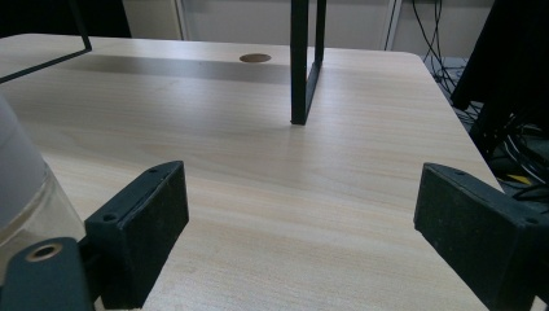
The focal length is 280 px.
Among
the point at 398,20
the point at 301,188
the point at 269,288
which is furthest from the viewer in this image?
the point at 398,20

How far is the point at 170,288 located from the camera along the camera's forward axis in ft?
0.54

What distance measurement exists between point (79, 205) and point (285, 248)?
164 millimetres

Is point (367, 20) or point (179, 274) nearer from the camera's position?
point (179, 274)

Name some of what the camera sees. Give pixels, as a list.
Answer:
- black shelf leg (304, 64)

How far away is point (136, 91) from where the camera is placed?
0.41m

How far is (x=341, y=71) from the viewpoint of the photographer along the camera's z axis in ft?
1.56

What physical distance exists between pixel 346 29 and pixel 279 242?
1.31 m

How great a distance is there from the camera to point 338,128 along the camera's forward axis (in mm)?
319

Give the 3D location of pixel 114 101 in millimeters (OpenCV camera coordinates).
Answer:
(-216, -72, 379)

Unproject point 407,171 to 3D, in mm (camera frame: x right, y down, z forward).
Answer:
(120, 15, 253)

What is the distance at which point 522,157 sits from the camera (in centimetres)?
104.8

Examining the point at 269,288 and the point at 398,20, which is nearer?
the point at 269,288

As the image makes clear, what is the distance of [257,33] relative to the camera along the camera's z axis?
141.8cm

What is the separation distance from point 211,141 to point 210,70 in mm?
224

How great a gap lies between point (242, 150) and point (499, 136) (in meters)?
1.08

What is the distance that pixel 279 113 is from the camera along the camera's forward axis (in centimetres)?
35.0

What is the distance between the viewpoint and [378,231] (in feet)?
0.65
